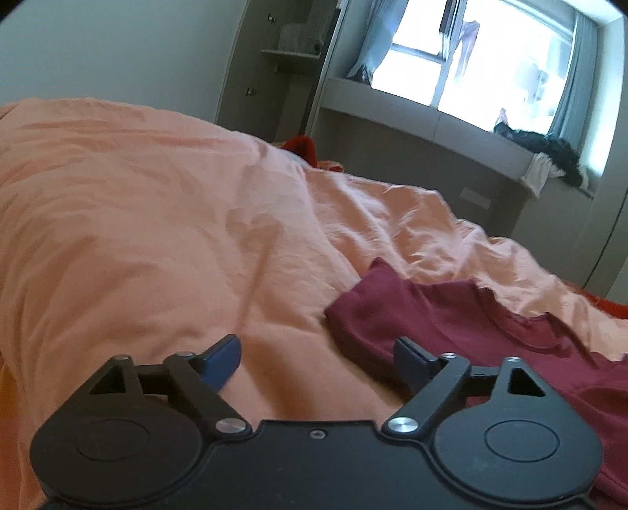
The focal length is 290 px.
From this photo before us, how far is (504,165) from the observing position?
1.325 m

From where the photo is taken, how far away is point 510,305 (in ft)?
1.233

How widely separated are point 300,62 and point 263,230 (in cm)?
181.4

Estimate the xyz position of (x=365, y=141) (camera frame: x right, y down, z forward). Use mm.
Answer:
(349, -947, 1973)

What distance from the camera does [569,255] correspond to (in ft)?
4.411

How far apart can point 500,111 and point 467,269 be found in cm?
227.2

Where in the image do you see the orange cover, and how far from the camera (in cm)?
(137, 219), 19.7 cm

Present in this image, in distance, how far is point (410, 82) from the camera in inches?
70.88

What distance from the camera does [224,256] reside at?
10.22 inches

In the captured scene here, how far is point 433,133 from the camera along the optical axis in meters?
1.401

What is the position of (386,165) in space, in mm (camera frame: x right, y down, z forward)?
(504, -775, 2012)

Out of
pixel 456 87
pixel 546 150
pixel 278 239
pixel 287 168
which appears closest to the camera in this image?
pixel 278 239

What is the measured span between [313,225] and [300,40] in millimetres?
1805

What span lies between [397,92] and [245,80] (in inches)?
43.75

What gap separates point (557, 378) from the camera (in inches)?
9.38

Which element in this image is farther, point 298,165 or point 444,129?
point 444,129

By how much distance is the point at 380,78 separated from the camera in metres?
1.833

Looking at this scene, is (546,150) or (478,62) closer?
(546,150)
